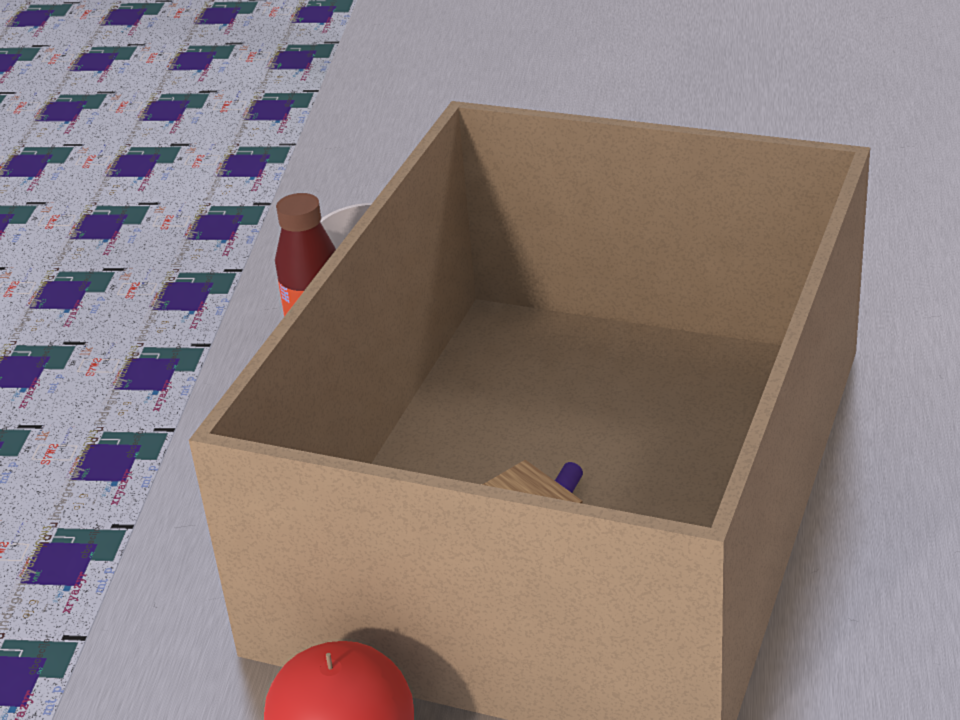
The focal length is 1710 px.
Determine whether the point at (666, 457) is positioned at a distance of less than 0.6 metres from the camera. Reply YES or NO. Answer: NO
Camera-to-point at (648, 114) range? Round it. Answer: 1.5 metres
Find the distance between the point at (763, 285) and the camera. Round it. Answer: 1.2 metres
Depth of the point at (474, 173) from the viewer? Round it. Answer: 1.3 metres
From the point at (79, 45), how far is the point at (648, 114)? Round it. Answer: 1.9 metres
